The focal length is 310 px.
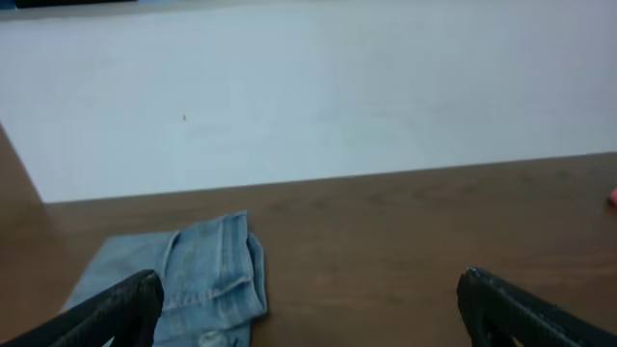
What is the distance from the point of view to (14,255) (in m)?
0.548

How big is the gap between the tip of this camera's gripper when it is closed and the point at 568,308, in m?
0.455

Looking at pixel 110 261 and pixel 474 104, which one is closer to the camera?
pixel 110 261

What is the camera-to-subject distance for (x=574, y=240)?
0.491 meters

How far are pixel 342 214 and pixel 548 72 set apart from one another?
52.4 centimetres

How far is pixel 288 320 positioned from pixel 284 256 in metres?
0.117

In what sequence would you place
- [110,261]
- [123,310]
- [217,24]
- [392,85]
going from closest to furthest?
[123,310]
[110,261]
[217,24]
[392,85]

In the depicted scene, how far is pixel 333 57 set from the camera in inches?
23.90

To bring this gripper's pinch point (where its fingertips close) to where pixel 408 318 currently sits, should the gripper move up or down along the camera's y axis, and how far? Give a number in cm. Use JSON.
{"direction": "down", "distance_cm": 14.7}

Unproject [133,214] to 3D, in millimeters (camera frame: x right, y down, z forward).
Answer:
(-365, 83, 640)

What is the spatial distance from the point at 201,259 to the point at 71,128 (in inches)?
18.31

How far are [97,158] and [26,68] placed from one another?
0.656 feet

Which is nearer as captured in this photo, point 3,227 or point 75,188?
point 3,227

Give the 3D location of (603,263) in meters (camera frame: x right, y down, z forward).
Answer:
(0.423, 0.129, 0.447)

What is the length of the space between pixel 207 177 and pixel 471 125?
0.599 meters

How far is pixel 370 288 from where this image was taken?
1.427 feet

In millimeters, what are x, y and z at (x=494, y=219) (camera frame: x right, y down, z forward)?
(325, 80, 552)

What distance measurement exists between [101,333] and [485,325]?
0.094 meters

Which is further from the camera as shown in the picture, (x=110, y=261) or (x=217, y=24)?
(x=217, y=24)

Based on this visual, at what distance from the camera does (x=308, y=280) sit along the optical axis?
17.97 inches

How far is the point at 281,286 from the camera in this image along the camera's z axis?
44.9 cm

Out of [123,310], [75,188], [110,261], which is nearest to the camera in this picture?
[123,310]

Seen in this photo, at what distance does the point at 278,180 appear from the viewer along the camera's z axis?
2.353 ft

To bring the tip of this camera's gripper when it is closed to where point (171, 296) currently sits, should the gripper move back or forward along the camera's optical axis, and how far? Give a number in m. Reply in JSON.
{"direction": "forward", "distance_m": 0.264}

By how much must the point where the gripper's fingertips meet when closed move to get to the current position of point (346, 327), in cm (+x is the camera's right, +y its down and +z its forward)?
(4.5, 15.5, 28.9)

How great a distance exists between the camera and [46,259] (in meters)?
0.532

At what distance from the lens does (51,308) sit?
43.9 centimetres
